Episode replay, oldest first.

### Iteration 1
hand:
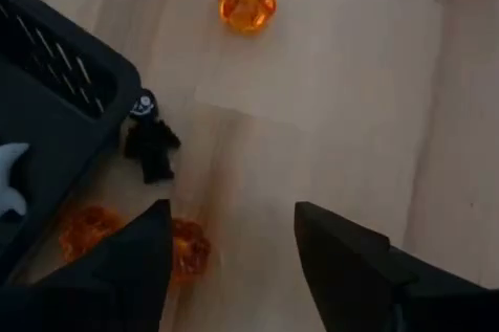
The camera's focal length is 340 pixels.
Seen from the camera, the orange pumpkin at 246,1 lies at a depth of 13.6 cm.

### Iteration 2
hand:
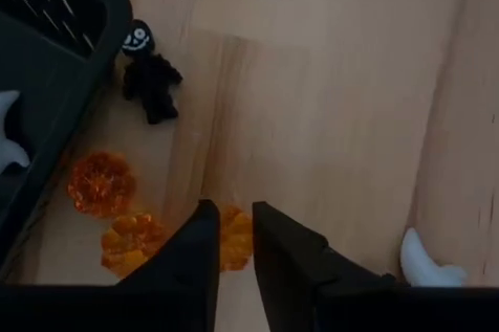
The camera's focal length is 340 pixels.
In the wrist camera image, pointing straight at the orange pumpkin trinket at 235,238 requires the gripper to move down.
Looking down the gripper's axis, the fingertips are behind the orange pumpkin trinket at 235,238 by 0.7 cm.
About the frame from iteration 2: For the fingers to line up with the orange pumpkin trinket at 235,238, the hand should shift 0.2 cm left.

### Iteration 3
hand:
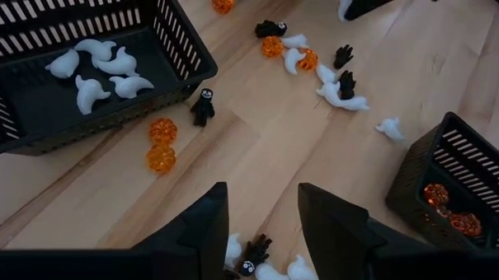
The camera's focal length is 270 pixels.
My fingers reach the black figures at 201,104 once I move 4.9 cm left, 1.3 cm up and 14.0 cm forward.

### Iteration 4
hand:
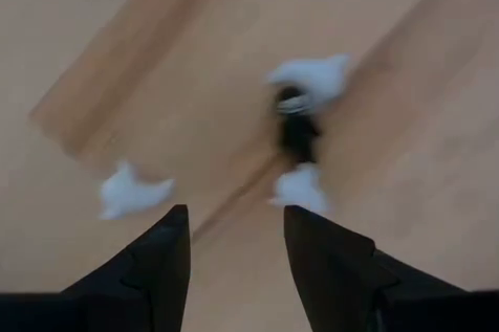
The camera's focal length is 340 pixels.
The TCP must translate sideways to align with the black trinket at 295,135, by 2.6 cm right.
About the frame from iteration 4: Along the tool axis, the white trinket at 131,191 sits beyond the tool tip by 4.2 cm.
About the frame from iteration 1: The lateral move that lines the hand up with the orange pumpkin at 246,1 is 0.4 cm right.
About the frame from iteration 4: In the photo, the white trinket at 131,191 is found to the left of the gripper.
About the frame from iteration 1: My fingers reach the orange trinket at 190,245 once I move 1.8 cm left, 1.7 cm down and 1.0 cm forward.
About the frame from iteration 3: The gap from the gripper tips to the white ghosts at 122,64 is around 18.7 cm.
